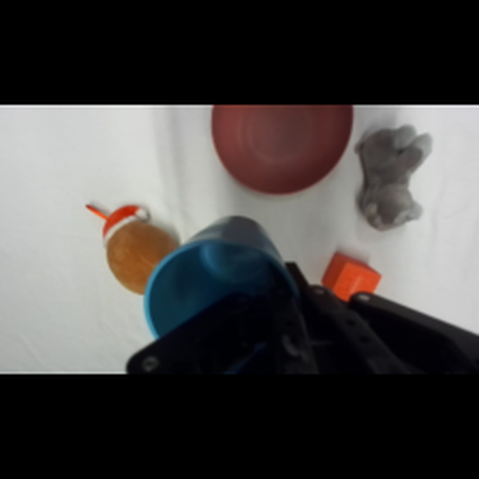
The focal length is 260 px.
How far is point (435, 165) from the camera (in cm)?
37.9
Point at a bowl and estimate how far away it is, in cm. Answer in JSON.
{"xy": [281, 144], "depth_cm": 38.4}
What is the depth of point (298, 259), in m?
0.423
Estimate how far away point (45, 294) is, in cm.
46.7
